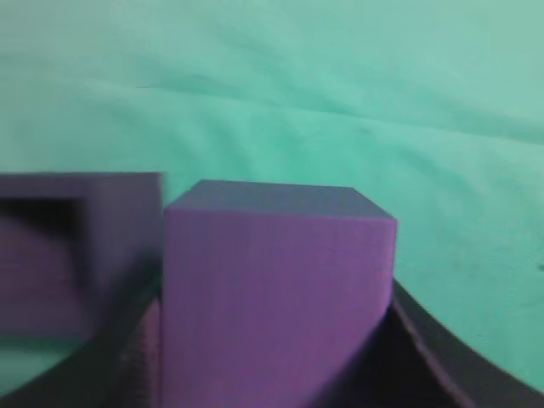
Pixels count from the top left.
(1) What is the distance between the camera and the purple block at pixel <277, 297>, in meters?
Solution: Depth: 0.095 m.
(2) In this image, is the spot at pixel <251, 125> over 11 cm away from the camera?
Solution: Yes
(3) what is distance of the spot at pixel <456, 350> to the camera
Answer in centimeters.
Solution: Depth: 8.0 cm.
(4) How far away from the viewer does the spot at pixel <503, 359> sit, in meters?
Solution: Maybe 0.250 m.
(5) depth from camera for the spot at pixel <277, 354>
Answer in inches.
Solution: Roughly 3.8 in from the viewpoint.
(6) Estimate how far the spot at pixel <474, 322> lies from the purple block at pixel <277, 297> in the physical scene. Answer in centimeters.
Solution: About 20.3 cm, straight-line.
